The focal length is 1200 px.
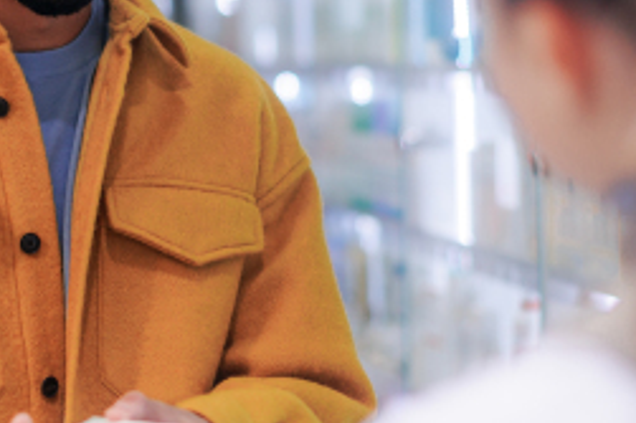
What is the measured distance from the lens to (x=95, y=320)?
1449 mm

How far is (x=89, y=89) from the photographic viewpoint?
1.53 metres

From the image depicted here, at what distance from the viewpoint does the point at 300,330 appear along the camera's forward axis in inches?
61.5

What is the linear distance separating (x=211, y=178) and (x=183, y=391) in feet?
0.88

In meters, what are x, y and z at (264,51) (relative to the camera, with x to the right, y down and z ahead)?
(-0.19, -0.58, 4.34)

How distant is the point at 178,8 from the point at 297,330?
153 inches

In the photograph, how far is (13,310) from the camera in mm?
1410

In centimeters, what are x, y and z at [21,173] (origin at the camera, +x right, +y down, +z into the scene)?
(-36, -5, 142)

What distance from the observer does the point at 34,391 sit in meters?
1.41

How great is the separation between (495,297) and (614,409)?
7.75 ft

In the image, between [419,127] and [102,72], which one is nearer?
[102,72]

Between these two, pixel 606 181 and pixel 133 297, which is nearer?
pixel 606 181

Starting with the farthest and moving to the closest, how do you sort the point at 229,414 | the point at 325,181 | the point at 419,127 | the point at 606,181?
the point at 325,181
the point at 419,127
the point at 229,414
the point at 606,181

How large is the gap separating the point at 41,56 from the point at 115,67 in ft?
0.42

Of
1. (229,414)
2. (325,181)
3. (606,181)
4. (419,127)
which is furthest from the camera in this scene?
(325,181)

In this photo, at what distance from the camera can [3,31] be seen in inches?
56.3

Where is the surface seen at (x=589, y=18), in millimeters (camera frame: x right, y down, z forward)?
(143, -102, 644)

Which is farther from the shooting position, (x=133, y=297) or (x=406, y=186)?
(x=406, y=186)

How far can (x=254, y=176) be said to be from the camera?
157cm

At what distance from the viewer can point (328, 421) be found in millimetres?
1526

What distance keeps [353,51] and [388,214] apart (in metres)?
0.51

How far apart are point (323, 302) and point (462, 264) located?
157 centimetres

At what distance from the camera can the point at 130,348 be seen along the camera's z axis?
4.81 feet
